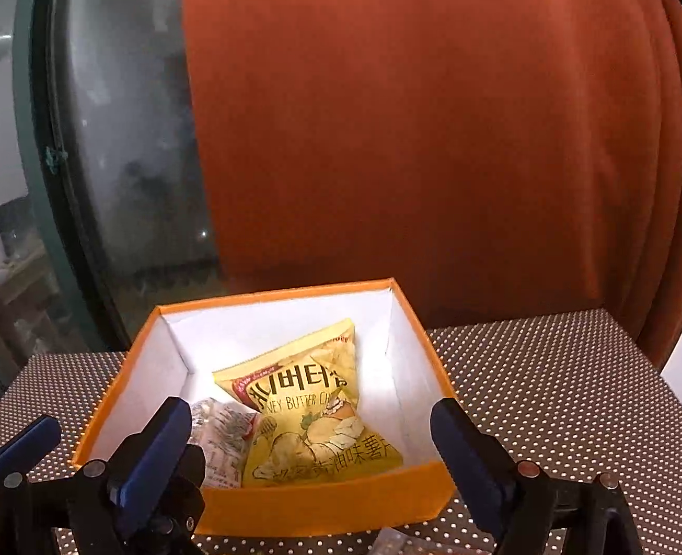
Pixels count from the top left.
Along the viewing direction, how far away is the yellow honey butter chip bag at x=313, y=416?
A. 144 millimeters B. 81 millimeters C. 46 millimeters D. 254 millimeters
D

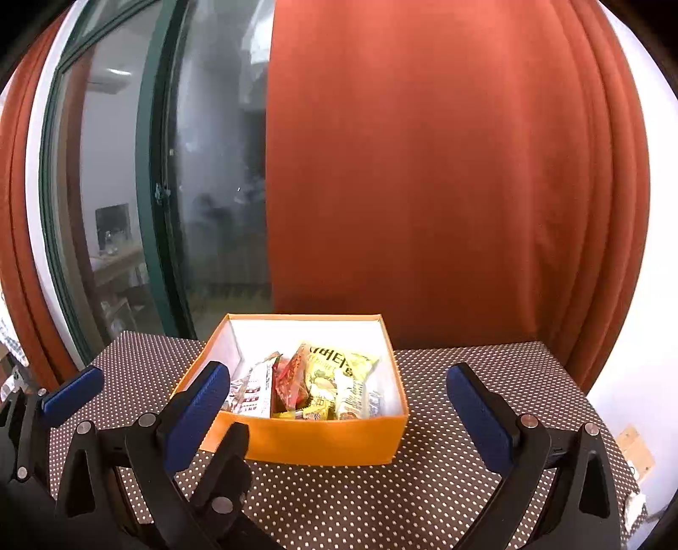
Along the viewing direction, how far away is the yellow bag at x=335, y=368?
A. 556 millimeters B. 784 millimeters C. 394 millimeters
C

